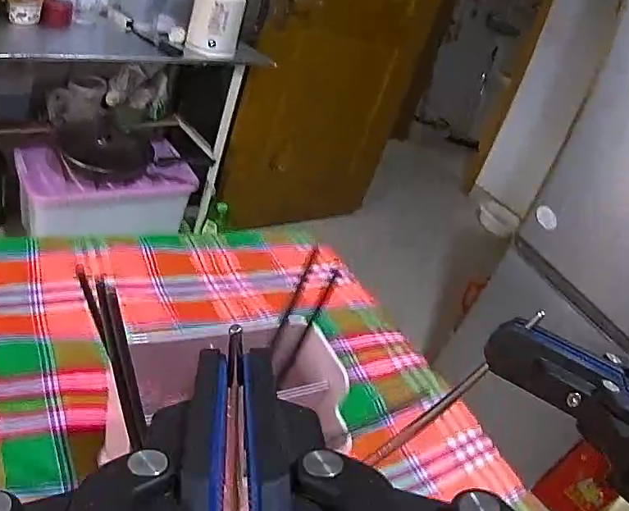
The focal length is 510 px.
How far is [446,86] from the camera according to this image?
369.0cm

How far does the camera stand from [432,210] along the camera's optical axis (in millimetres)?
2759

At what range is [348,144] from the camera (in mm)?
2069

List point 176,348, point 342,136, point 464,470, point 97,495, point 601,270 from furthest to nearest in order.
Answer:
point 342,136 > point 601,270 > point 464,470 > point 176,348 > point 97,495

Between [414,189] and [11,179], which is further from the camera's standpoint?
[414,189]

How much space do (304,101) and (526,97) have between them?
173.4 centimetres

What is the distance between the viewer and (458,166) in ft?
11.622

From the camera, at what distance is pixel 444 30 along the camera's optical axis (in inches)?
129.05

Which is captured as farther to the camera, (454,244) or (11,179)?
(454,244)

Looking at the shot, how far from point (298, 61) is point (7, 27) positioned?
93.4 cm

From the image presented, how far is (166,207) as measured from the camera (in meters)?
1.479

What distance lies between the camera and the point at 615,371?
0.533 feet

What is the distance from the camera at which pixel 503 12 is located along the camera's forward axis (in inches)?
137.46

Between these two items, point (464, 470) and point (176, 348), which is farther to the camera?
point (464, 470)

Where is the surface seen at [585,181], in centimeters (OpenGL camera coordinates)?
(64.3, 16.2, -105.7)

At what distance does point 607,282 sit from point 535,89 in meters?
2.073

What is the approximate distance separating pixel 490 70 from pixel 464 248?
214.7cm

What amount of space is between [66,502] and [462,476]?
46.9 cm

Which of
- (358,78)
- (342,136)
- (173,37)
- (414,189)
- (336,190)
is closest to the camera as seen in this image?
(173,37)

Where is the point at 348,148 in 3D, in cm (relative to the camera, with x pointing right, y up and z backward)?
(15.0, 44.3, -208.7)

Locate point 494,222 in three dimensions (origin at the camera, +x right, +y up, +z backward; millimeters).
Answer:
(1052, 179, -2796)

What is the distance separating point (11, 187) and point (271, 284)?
4.186 feet

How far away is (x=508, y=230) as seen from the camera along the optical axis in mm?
2764
